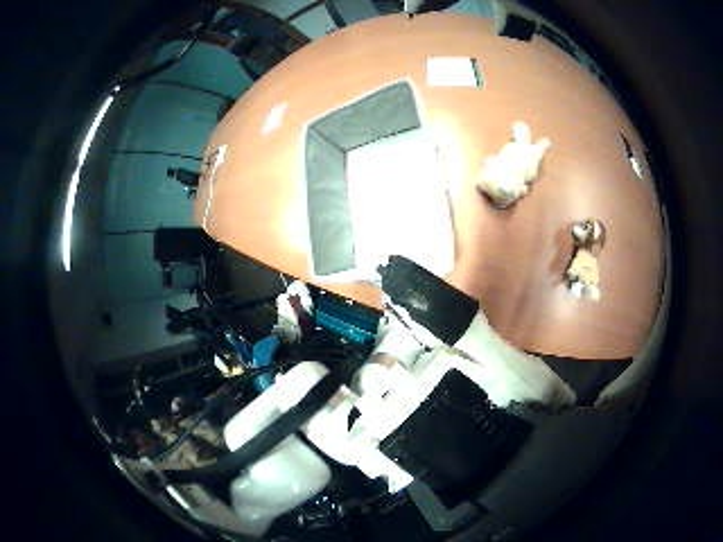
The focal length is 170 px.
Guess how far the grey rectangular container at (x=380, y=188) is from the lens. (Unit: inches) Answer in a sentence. From the viewpoint of this photo, the grey rectangular container at (x=380, y=188) is 15.4 in away.
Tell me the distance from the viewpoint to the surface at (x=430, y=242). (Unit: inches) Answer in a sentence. The distance from the camera to the surface at (x=430, y=242) is 13.8 in.
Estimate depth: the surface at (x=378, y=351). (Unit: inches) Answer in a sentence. Measured from the camera, the surface at (x=378, y=351) is 13.9 in away.
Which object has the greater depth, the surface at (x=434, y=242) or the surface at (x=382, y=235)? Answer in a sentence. Checking the surface at (x=434, y=242) against the surface at (x=382, y=235), the farther from the camera turns out to be the surface at (x=382, y=235).
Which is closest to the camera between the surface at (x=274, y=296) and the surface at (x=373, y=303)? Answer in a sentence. For the surface at (x=274, y=296) versus the surface at (x=373, y=303), closer to the camera is the surface at (x=373, y=303).
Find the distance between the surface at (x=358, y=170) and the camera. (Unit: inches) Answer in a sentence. The camera is separated from the surface at (x=358, y=170) by 16.4 in.
